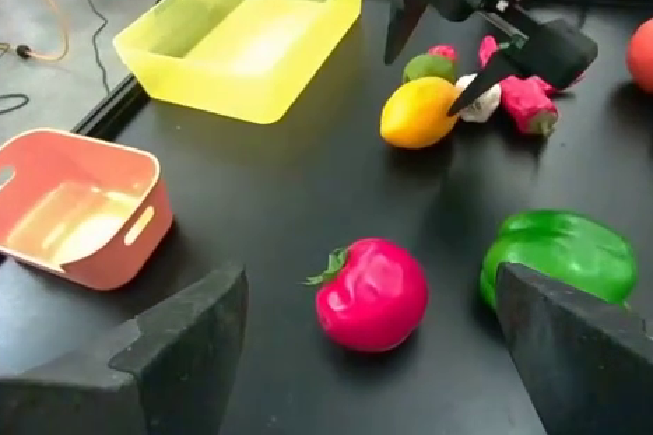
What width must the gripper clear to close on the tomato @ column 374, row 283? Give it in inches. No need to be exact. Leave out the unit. 3
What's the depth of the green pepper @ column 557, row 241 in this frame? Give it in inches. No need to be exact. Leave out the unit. 10
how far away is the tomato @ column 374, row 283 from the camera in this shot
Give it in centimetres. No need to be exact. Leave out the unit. 26
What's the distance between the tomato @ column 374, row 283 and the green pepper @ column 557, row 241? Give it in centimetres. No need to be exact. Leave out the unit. 11
